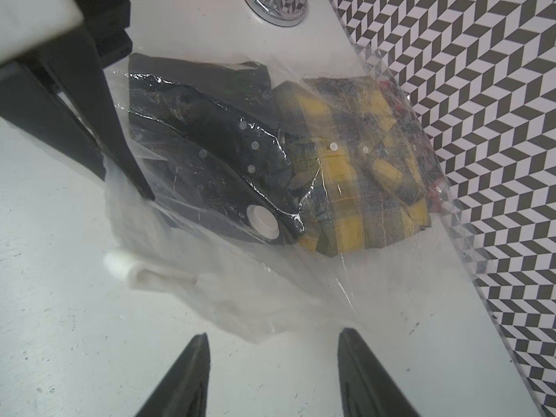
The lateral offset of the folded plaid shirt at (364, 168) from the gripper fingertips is 18.2 centimetres right.
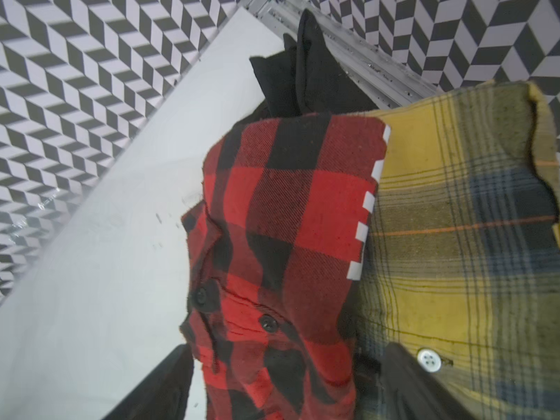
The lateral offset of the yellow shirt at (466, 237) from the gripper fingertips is 9.9 centimetres right.
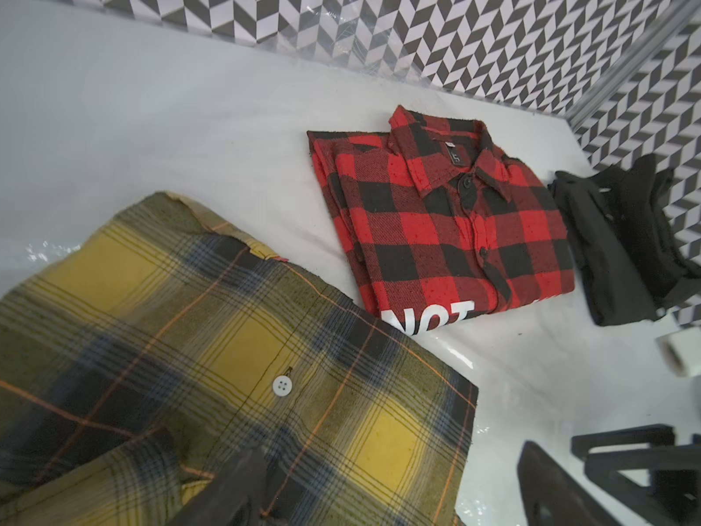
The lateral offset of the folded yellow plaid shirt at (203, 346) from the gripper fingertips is 9.8 centimetres left.
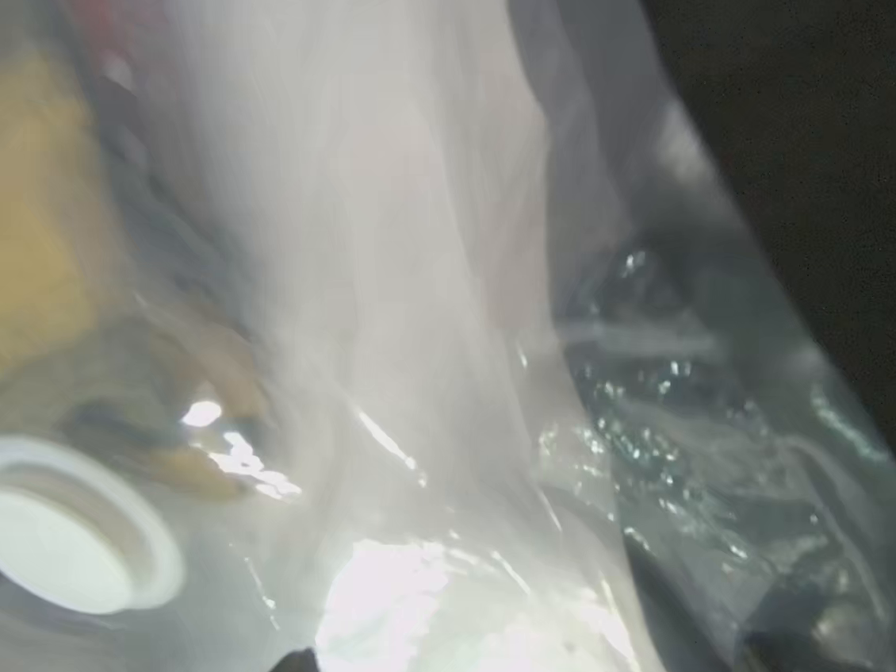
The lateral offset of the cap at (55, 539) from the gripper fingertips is 10.8 centimetres left.
